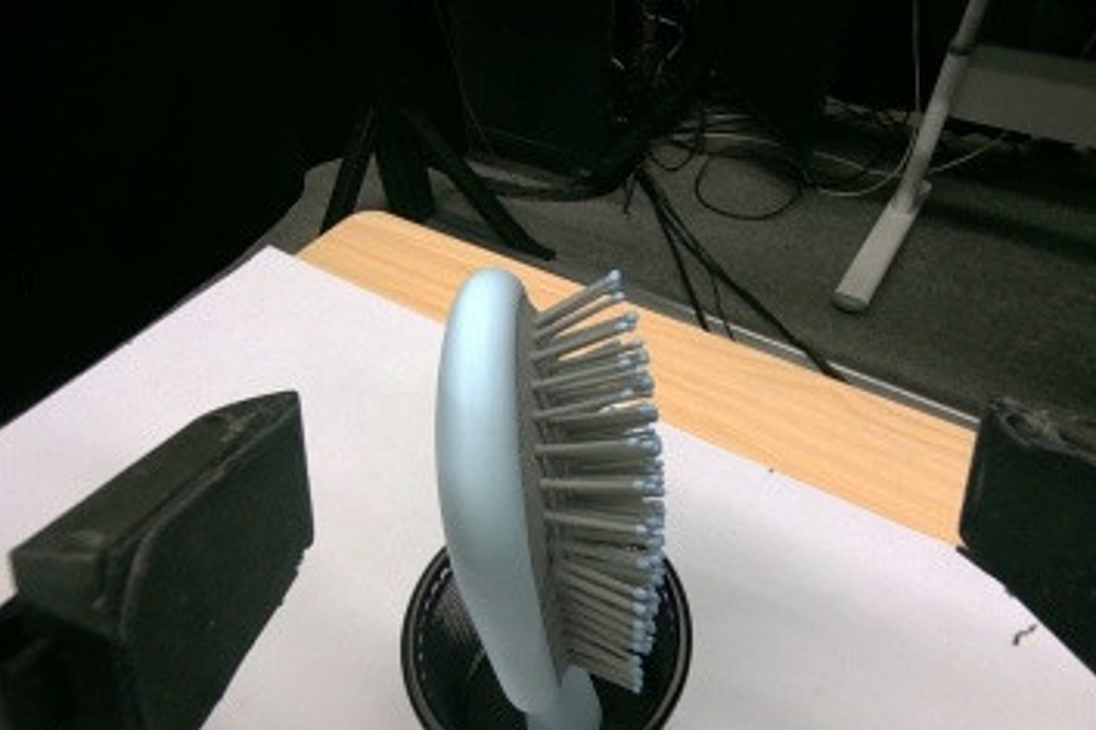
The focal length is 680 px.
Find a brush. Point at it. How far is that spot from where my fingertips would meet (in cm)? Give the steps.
Where the fingertips would meet: at (626, 411), depth ≈ 11.2 cm
Brush: at (548, 442), depth ≈ 12.1 cm
Forward = object depth − fingertip depth = 12.1 − 11.2 = 0.9 cm
Right of the fingertips ≈ -1.3 cm
Down from the fingertips ≈ 0.6 cm
Straight-line distance = √(forward² + right² + down²) = √(0.9² + (-1.3)² + 0.6²) = 1.7 cm
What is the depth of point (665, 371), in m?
0.439
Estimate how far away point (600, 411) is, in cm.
12.2
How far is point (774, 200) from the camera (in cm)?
164.9
